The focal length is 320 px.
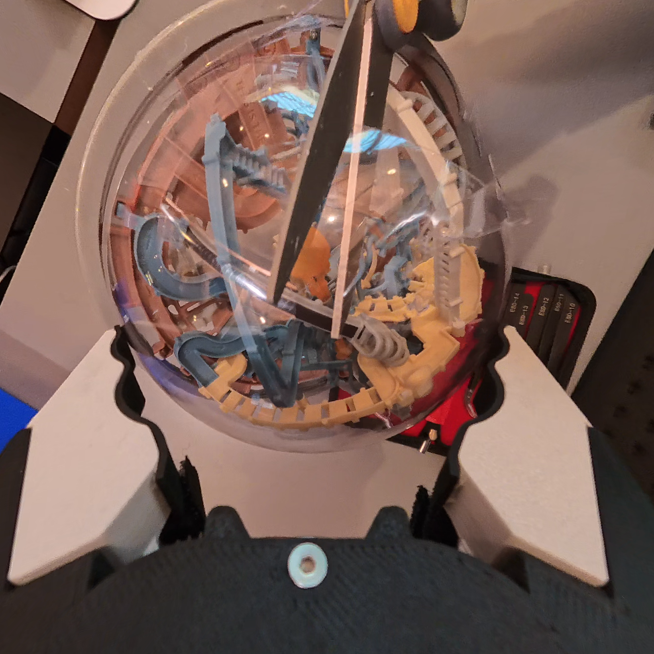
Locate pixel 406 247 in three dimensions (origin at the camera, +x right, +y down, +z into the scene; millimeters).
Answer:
(25, -25, 107)

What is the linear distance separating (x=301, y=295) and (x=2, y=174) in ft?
1.212

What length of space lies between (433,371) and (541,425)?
1.41 inches

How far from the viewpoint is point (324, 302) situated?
104 mm

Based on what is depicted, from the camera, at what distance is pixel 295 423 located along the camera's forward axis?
4.34 inches

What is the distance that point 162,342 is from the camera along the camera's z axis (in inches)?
4.43

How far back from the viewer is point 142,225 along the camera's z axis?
0.110 m

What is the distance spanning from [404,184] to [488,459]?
8.4 centimetres

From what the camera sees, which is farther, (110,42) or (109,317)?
(110,42)

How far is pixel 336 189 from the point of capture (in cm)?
10.2

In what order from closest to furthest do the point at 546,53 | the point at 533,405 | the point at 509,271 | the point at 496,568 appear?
the point at 496,568 → the point at 533,405 → the point at 509,271 → the point at 546,53

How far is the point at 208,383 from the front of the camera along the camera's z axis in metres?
0.109

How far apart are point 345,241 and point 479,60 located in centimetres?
26.9

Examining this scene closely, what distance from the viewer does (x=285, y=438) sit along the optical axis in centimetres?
12.0

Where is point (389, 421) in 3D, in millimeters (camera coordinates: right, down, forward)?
(23, 36, 121)

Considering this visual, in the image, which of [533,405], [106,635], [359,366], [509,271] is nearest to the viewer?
[106,635]

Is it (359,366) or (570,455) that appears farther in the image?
(359,366)

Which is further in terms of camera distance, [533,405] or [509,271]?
[509,271]

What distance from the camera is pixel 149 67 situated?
0.362ft

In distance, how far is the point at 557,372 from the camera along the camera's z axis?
27.3 cm

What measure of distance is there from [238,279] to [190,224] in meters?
0.027

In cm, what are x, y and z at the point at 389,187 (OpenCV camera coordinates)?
(1.9, -4.4, 10.6)

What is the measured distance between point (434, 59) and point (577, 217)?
0.675 ft
